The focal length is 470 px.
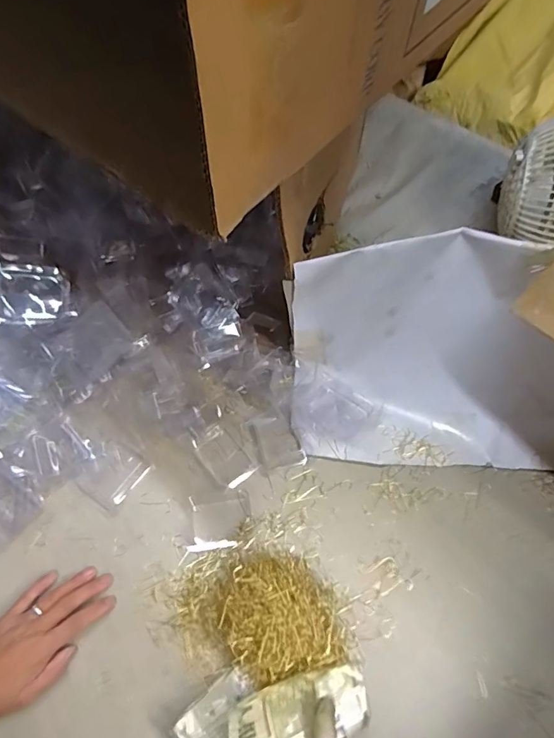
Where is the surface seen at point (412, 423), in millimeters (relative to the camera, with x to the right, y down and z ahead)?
(182, 74, 624)

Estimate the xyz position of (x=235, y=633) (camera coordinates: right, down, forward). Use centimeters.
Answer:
(-4.1, 26.5, 46.3)

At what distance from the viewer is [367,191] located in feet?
2.859

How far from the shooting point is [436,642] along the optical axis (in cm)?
51.0

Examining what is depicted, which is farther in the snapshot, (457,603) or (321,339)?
(321,339)

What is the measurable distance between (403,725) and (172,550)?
308 mm

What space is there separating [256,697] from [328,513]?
8.68 inches

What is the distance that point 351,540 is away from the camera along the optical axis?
1.852 ft

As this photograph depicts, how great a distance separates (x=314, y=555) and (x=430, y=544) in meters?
0.144

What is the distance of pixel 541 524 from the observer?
578 millimetres

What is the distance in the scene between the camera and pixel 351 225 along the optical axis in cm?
85.9

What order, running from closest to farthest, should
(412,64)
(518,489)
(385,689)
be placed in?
(412,64)
(385,689)
(518,489)

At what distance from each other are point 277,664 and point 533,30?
4.510 feet

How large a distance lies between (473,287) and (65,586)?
58.0cm

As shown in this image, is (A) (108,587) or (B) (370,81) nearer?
(B) (370,81)

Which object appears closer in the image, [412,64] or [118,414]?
[412,64]

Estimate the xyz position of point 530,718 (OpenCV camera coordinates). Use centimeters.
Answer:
(27.1, 37.3, 47.9)

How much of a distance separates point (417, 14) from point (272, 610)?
21.35 inches

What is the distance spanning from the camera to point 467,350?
1.984ft

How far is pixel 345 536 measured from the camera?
567 millimetres

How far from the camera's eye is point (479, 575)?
0.544 meters

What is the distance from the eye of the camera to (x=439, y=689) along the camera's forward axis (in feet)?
1.594

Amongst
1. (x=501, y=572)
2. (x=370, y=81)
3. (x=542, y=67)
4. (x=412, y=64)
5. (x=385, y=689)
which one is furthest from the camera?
(x=542, y=67)
